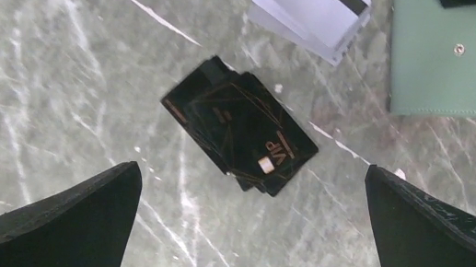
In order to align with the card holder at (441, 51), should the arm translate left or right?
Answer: right
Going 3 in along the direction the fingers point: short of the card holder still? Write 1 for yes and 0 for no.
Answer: 1
